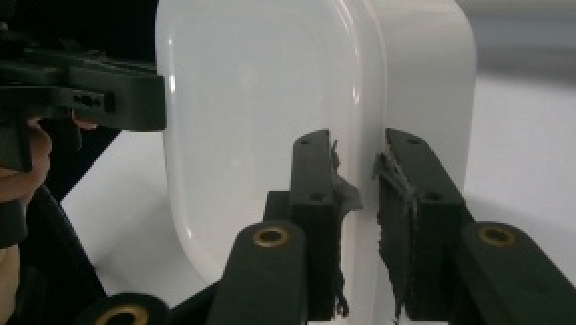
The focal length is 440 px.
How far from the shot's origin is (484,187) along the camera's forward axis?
0.658 ft

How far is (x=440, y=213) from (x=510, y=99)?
0.178 m

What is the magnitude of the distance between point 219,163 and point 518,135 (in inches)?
5.58

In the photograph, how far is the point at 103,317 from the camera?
55mm

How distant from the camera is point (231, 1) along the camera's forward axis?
0.135 metres

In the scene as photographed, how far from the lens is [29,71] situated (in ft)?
0.645

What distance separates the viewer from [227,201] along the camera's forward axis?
0.576ft

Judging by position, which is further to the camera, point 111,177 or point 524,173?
point 111,177

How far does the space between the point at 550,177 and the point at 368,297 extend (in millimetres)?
127

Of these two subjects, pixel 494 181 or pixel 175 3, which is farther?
pixel 494 181

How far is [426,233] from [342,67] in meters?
0.044

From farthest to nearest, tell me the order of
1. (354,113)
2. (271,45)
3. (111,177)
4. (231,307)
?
(111,177)
(271,45)
(354,113)
(231,307)

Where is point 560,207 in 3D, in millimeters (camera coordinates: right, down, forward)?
(114, 19, 174)

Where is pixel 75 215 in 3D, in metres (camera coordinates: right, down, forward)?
(-0.208, 0.052, 0.447)

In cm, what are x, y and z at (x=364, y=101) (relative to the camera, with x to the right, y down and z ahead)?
(1.7, -1.3, 9.5)

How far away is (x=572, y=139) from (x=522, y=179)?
2.8cm

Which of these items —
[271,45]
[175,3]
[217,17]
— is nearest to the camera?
[271,45]

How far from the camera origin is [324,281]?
72 mm

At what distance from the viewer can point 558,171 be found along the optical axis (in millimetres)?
182

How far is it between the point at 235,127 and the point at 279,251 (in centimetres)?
10.3

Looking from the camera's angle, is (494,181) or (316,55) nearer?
(316,55)

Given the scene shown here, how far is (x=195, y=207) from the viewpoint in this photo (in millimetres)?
192

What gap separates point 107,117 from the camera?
0.209 m
